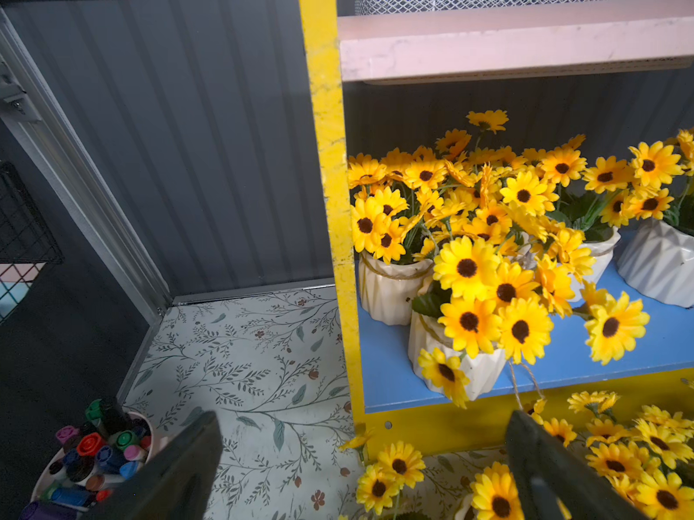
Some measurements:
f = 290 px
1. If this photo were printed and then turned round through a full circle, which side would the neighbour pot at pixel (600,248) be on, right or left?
right
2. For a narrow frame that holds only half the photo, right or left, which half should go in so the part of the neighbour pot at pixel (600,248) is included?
right
